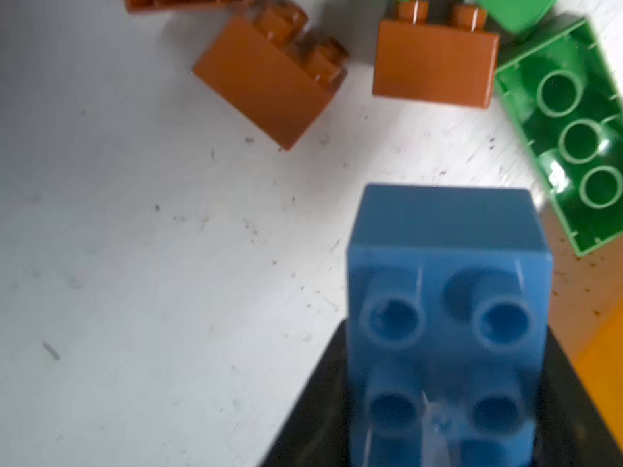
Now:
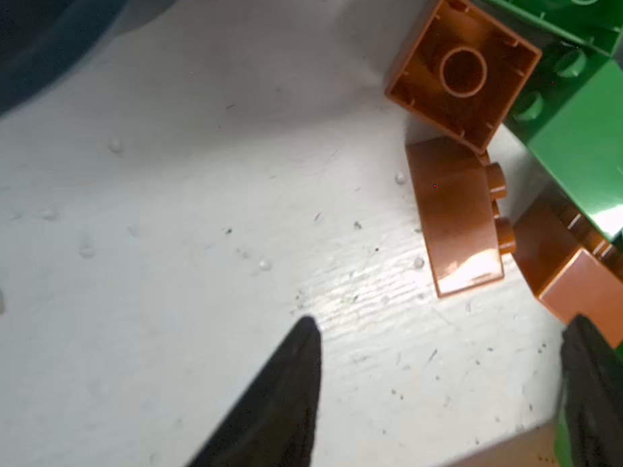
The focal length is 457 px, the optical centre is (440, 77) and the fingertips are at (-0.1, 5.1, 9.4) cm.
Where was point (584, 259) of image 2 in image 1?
[393, 32]
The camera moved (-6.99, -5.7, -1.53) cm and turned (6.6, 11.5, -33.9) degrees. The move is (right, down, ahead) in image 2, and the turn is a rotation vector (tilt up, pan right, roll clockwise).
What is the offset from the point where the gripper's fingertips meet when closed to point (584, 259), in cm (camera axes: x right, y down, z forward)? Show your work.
Match in image 1: (393, 32)
Lens distortion: small
With the camera's turn undone = (393, 32) rotated by (-6.6, -11.5, 33.9) degrees = (323, 35)
Parallax in x = 323 - 584 = -261 px
Pixels from centre = 323 - 440 = -117 px
Depth = (focal length · move right - pixels from centre · move ahead) / parallax = (457 · (-6.99) - (-117) · (-1.53)) / (-261) = (-3194.43 - 179.01) / (-261) = -3373.44 / (-261) = 12.9 cm
Right of the camera ≈ 4.1 cm
Down from the camera ≈ 4.8 cm
From the fingertips = (right, down, depth) - fingertips = (4.1, 4.8, 12.9) - (-0.1, 5.1, 9.4) = (4.2, -0.3, 3.5) cm
Between the fingers? no
